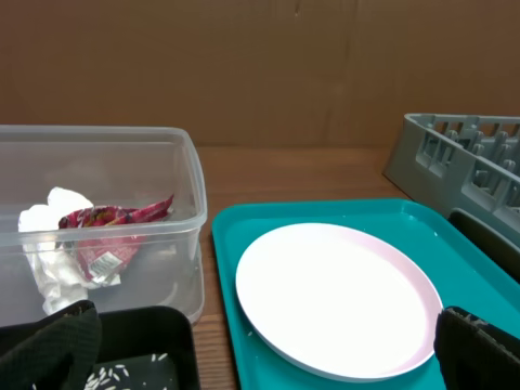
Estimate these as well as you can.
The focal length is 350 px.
**Along the approach axis only, how far from the fingertips to the large round white plate seen at (341, 303)? Roughly is fine.**
17 centimetres

**gripper has to go right for the large round white plate seen at (341, 303)? (Y/N)**
Y

